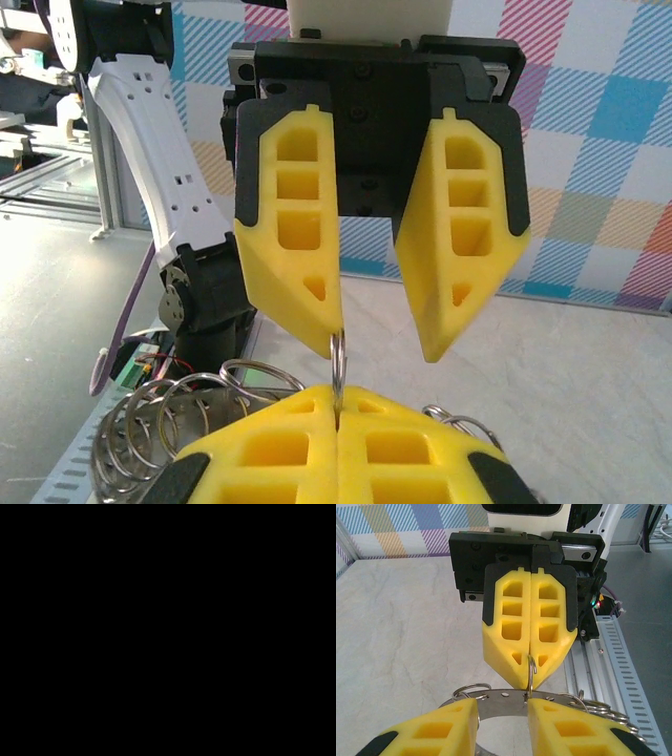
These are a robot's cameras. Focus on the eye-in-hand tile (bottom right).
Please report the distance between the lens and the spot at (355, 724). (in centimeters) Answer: 36 centimeters
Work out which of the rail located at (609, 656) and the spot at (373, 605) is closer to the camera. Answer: The rail located at (609, 656)
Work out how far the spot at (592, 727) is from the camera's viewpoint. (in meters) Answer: 0.06 meters
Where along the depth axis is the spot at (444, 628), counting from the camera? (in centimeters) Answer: 50 centimeters
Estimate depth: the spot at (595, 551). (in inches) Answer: 5 inches
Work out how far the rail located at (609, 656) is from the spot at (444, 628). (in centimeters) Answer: 37 centimeters
